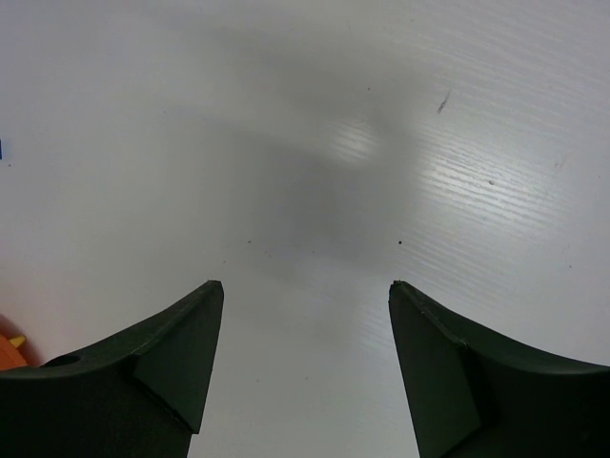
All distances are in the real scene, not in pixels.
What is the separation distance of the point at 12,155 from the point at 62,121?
0.182ft

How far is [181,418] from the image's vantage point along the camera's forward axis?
0.101 m

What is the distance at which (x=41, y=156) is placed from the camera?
286 millimetres

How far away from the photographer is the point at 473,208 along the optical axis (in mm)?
240

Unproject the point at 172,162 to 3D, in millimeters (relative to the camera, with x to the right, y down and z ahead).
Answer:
(-100, -51, 268)

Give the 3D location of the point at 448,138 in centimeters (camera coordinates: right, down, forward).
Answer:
(8.5, -5.9, 23.2)

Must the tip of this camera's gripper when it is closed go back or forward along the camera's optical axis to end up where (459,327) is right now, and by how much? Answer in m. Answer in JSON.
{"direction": "back", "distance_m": 0.055}

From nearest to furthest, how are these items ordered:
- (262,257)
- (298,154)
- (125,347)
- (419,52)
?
(125,347) < (419,52) < (298,154) < (262,257)

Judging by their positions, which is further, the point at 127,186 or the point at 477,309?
the point at 127,186

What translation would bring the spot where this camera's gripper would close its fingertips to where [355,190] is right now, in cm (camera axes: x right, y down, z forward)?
(3.2, -5.0, 10.1)

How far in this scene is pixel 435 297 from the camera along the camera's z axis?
259mm

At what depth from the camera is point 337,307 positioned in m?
0.275

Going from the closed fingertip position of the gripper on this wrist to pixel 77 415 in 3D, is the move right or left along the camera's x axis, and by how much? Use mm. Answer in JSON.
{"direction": "left", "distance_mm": 33}

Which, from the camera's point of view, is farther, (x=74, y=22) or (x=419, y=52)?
(x=74, y=22)

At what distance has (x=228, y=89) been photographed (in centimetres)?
24.7

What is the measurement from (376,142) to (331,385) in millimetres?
186

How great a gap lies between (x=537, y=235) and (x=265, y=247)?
18.1 cm

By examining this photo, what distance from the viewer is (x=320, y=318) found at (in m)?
0.279

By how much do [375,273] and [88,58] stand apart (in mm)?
250

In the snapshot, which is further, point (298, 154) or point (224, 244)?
point (224, 244)

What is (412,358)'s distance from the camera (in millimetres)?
117

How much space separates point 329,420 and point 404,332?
21.2cm

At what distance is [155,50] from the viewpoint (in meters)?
0.249

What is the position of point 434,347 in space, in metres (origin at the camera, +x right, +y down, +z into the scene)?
(0.032, 0.030, 0.097)

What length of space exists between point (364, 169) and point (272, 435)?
0.772 ft

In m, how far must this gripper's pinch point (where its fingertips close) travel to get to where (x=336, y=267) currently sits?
0.119

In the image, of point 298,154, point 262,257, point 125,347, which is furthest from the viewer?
point 262,257
